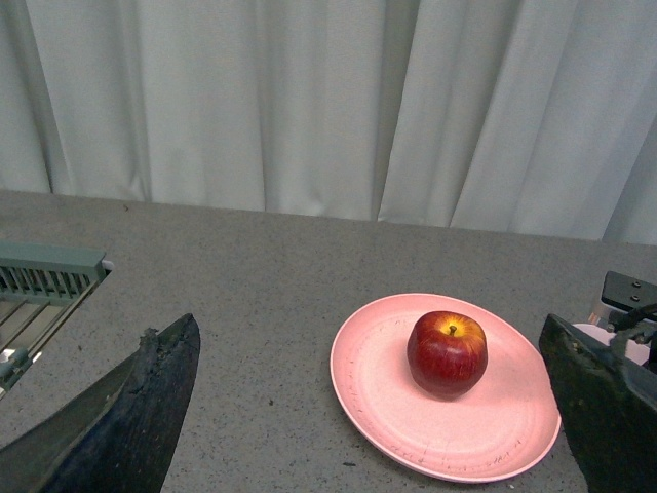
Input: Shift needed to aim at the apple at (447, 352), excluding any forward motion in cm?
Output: 9.9 centimetres to the right, 20.0 centimetres down
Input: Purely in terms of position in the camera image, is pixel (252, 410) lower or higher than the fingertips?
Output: lower
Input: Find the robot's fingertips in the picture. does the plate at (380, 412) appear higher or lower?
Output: lower
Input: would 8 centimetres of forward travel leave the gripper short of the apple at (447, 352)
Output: yes
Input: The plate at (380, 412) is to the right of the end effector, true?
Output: yes
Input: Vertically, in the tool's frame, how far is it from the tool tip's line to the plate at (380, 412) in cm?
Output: 26.3 centimetres down
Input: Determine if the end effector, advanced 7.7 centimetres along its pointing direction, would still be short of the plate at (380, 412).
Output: yes
